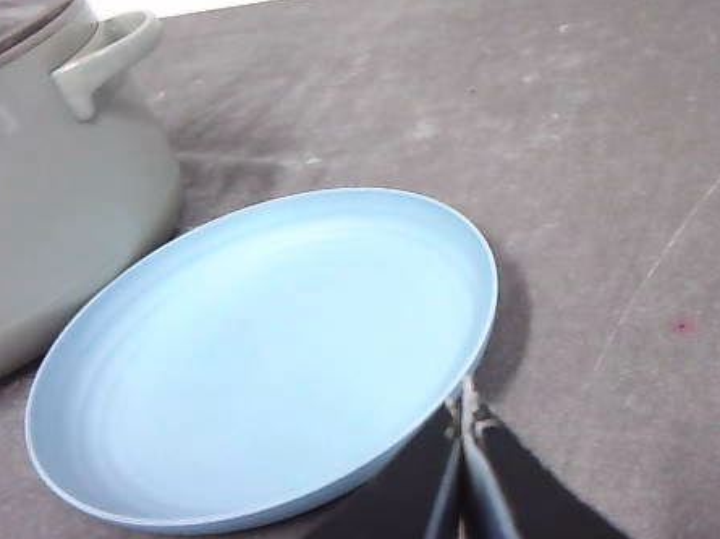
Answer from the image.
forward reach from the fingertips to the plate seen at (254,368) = 16.5 cm
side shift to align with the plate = 9.0 cm left
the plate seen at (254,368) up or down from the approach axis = down
